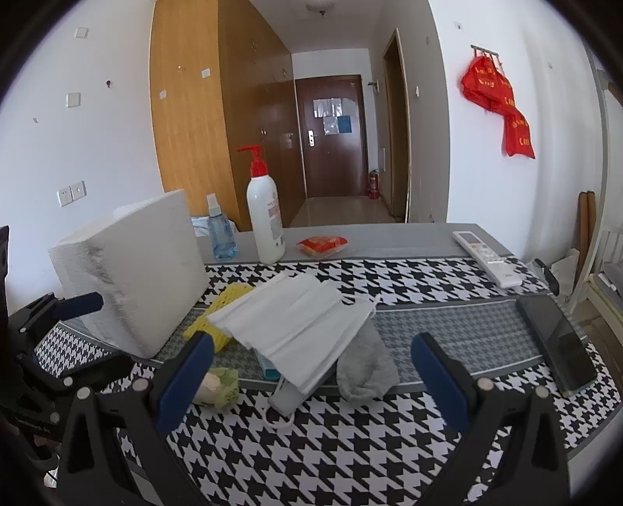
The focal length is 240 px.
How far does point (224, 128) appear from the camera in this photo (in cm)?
119.6

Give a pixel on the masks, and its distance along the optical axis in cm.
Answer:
(296, 329), 21.3 cm

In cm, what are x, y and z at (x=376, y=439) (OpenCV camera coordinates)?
(5.0, 13.4, 14.1)

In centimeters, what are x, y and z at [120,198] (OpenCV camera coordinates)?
(-113.5, -39.3, 103.0)

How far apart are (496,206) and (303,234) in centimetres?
131.6

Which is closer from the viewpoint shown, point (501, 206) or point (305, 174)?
point (501, 206)

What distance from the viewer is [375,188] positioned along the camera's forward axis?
3.47 metres

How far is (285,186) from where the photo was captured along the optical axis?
258.6 centimetres

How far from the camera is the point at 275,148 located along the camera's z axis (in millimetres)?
2197

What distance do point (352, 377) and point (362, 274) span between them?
0.19 meters

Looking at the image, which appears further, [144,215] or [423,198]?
[423,198]

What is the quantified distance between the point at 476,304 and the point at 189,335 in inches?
14.21

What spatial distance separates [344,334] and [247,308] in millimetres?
96

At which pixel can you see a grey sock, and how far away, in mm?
(366, 370), 187 mm

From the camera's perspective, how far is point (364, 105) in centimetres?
302.6

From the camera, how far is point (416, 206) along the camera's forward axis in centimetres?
178.6

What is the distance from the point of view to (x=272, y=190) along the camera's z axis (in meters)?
0.37

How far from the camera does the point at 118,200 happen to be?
3.344ft

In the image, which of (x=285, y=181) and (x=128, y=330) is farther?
(x=285, y=181)
